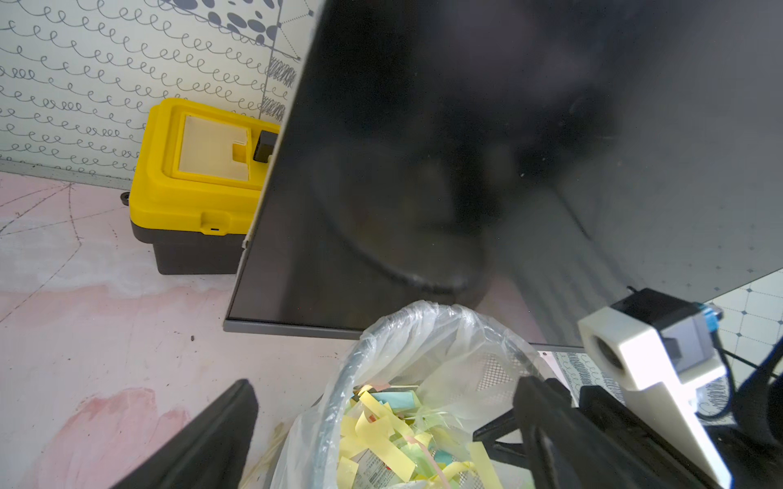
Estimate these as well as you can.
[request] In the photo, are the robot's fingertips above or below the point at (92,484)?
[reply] Above
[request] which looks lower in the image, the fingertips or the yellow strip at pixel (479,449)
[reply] The yellow strip at pixel (479,449)
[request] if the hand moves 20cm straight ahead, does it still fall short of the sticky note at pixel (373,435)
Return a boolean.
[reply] False
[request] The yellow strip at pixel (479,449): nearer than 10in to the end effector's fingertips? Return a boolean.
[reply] True
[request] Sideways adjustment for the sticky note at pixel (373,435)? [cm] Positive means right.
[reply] -1.4
